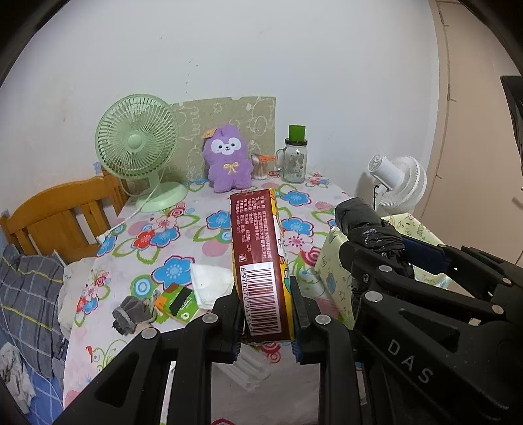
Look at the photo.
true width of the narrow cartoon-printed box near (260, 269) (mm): 24
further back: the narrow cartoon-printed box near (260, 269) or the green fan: green fan
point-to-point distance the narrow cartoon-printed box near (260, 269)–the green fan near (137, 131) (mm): 449
